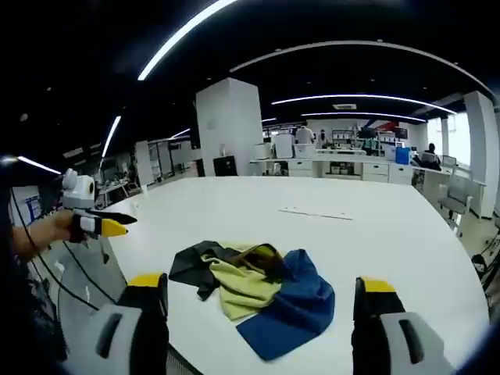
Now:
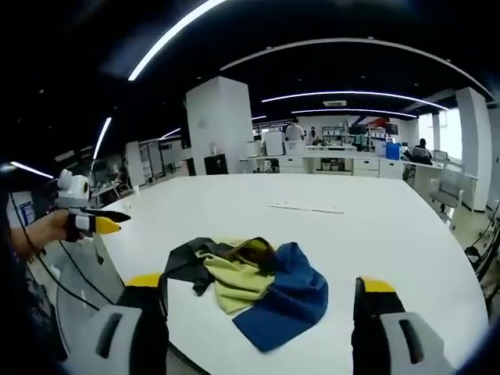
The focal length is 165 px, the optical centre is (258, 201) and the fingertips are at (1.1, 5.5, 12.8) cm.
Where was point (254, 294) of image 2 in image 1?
[259, 301]
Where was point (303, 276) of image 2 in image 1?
[310, 284]
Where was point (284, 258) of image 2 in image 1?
[292, 265]
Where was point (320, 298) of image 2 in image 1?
[327, 307]
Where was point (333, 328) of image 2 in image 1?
[338, 338]
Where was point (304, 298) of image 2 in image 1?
[310, 308]
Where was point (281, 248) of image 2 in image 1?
[289, 255]
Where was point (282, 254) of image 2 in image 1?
[289, 261]
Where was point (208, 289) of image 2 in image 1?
[212, 294]
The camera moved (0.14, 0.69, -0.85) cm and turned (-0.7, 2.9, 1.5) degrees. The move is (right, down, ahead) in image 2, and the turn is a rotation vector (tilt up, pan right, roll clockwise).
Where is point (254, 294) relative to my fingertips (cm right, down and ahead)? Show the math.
Match in image 1: (259, 301)
Lens distortion: too large to triangulate
Estimated depth: about 26.2 cm
Right of the camera: about -0.7 cm
Down from the camera: about 16.4 cm
Offset = (right, down, depth) - fingertips = (-0.7, 16.4, 26.2) - (1.1, 5.5, 12.8) = (-1.8, 10.9, 13.4) cm
Between the fingers? no
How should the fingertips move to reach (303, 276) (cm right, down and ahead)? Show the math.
Match in image 1: (310, 284)
Lens distortion: too large to triangulate
Estimated depth: about 27.2 cm
Right of the camera: about 8.2 cm
Down from the camera: about 13.5 cm
Offset = (right, down, depth) - fingertips = (8.2, 13.5, 27.2) - (1.1, 5.5, 12.8) = (7.1, 8.0, 14.4) cm
Between the fingers? no
